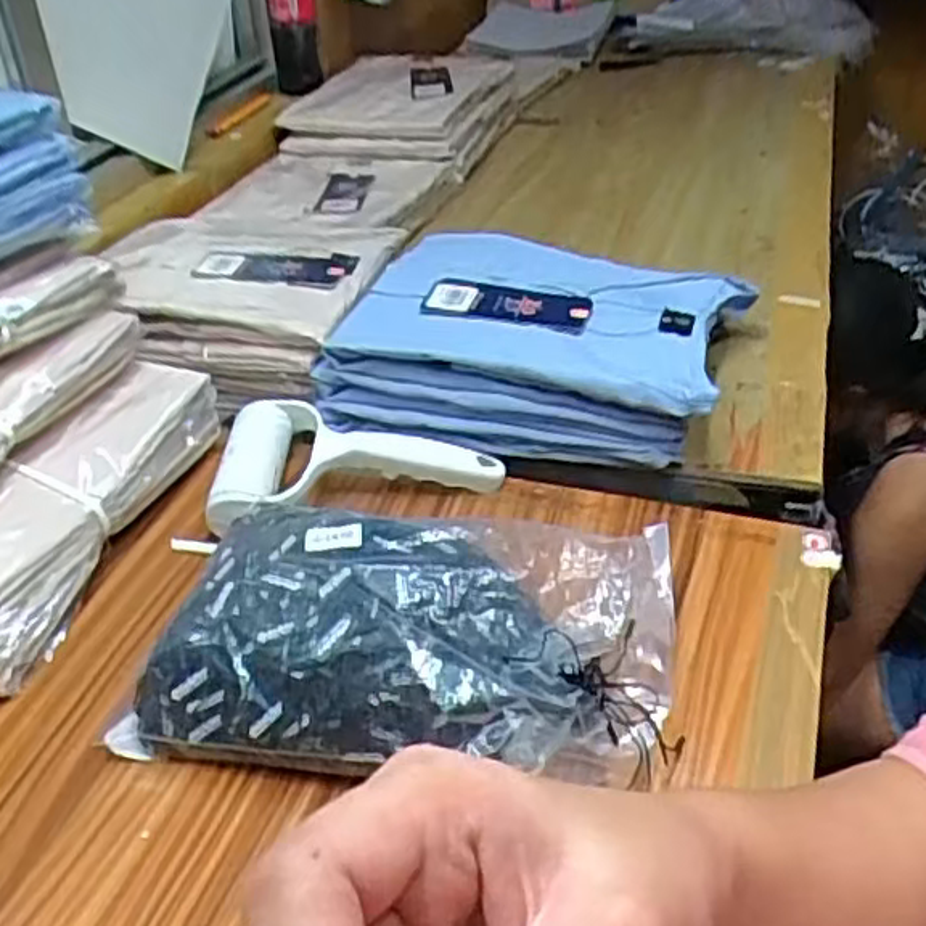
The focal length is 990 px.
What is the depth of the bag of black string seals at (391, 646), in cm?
52.6
